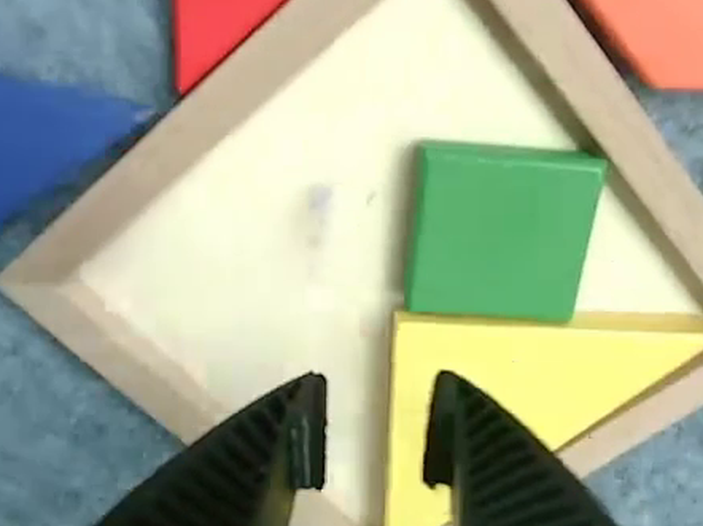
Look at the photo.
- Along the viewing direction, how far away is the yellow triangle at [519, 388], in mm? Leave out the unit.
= 156
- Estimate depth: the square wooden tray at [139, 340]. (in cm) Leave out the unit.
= 16.0
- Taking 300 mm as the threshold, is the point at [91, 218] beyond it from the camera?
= nope
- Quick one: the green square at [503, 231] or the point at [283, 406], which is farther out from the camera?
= green square at [503, 231]
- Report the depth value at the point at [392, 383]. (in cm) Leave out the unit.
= 15.8
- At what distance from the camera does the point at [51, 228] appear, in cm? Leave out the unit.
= 14.5
